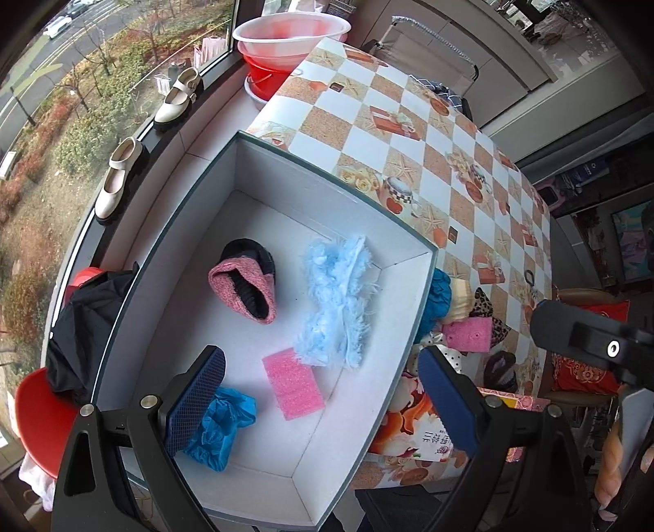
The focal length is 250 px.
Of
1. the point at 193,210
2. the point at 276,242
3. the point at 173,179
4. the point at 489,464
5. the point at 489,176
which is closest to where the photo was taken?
the point at 489,464

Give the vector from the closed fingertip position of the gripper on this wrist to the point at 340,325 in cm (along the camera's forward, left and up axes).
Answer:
(10.0, -1.8, -0.8)

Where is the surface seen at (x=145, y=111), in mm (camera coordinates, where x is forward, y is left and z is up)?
(688, 747, 715)

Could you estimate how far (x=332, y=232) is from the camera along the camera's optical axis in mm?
265

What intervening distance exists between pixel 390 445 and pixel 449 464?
0.217m

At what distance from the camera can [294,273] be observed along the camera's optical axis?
263 mm

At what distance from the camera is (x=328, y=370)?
25.9 centimetres

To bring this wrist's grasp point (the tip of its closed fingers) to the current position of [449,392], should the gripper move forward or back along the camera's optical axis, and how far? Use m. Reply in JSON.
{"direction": "back", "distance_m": 0.054}

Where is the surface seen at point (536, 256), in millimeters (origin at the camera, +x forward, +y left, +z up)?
(452, -535, 56)

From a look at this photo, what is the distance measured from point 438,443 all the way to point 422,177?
1.223 ft

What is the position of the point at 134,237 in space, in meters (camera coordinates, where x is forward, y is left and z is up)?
(0.662, 0.621, 0.138)

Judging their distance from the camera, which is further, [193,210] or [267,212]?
[267,212]

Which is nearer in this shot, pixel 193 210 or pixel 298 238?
pixel 193 210

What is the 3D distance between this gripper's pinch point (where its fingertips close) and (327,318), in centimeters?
10.3

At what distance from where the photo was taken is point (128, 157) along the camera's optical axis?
1.459 feet

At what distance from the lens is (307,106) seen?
30.3 centimetres

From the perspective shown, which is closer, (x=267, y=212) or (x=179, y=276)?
(x=179, y=276)

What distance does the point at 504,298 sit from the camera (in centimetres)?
38.0

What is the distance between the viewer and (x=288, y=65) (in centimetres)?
57.8

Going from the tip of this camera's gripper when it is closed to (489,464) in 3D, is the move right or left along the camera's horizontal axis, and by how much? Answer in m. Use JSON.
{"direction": "right", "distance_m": 0.044}

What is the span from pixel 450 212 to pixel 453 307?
0.571 feet

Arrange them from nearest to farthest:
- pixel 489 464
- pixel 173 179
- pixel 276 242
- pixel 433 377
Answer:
pixel 489 464 < pixel 433 377 < pixel 276 242 < pixel 173 179

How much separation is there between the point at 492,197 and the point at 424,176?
206 millimetres

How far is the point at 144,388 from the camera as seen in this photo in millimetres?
193

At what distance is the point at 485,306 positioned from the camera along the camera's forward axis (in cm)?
30.7

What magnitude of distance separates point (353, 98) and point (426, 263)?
12.16 inches

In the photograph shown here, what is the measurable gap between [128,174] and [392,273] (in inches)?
26.98
